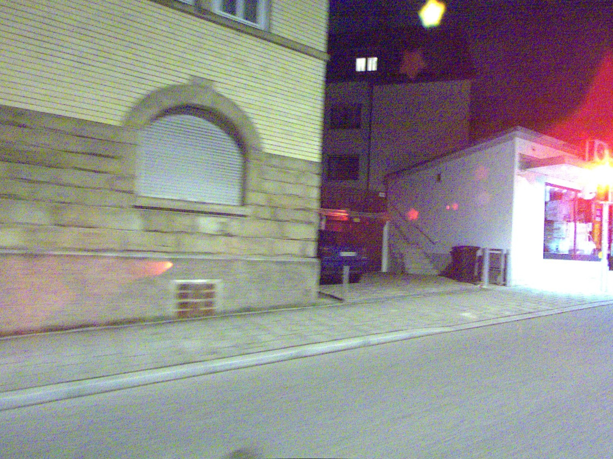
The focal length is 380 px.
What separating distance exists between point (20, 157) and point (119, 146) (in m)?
1.18

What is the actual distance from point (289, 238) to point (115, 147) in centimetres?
315

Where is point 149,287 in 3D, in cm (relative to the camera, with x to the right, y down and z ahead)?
(-236, 85, 570)

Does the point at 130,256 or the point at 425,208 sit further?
the point at 425,208

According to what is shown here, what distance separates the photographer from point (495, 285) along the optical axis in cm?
989

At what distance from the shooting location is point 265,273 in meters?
6.65

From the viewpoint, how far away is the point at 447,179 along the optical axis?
13.4 meters

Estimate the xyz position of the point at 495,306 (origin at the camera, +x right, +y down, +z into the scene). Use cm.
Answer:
(368, 144, 728)

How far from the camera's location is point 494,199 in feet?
36.5

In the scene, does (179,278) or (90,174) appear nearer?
(90,174)

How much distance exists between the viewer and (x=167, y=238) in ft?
19.3

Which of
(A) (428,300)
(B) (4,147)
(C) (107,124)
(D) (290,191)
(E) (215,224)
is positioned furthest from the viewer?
(A) (428,300)

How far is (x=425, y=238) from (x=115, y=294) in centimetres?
1184

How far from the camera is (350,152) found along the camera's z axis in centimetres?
2023

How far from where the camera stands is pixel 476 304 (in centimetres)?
748

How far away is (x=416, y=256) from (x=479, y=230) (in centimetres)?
309

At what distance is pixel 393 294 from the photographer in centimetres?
813

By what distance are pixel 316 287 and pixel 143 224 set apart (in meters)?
4.18

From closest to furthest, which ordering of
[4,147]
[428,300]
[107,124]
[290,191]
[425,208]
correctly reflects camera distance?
[4,147]
[107,124]
[290,191]
[428,300]
[425,208]

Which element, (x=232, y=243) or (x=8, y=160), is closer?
(x=8, y=160)

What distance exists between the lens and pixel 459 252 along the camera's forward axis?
1143cm

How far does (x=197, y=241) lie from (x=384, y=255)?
10623 mm

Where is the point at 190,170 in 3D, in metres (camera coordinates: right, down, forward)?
(-1.91, -0.94, 6.26)
